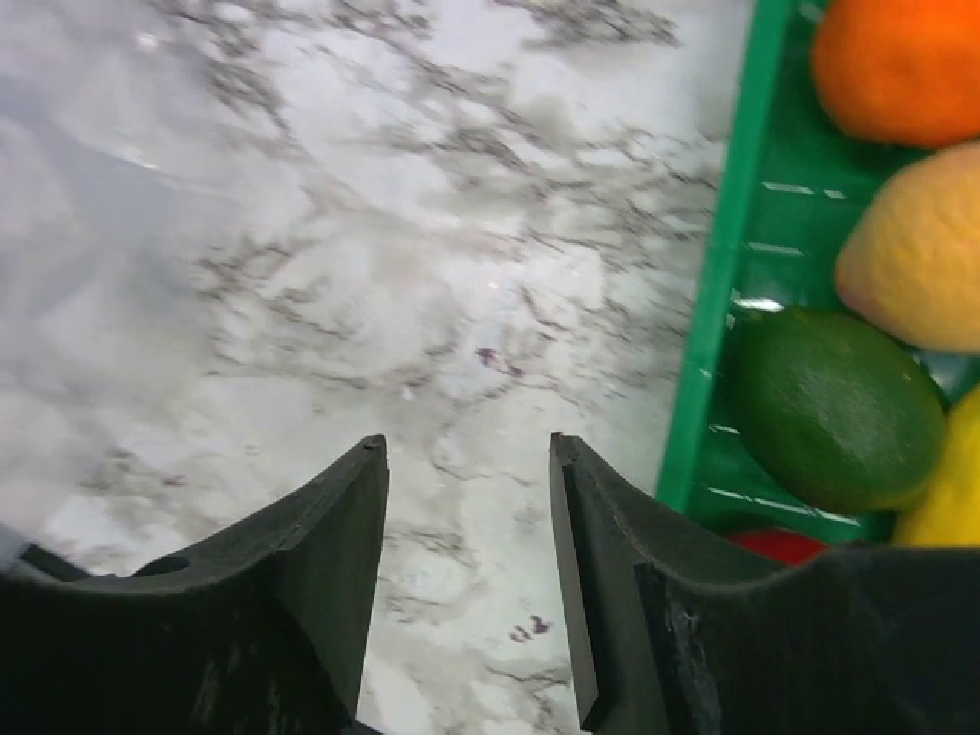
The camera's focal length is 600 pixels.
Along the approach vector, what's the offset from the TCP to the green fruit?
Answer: About 4.0 centimeters
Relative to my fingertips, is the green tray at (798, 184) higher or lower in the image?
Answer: Higher
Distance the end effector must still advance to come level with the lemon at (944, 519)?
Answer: About 1.7 centimeters
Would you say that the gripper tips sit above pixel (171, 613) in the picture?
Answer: Yes
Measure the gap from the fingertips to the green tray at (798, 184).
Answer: About 20.7 centimeters
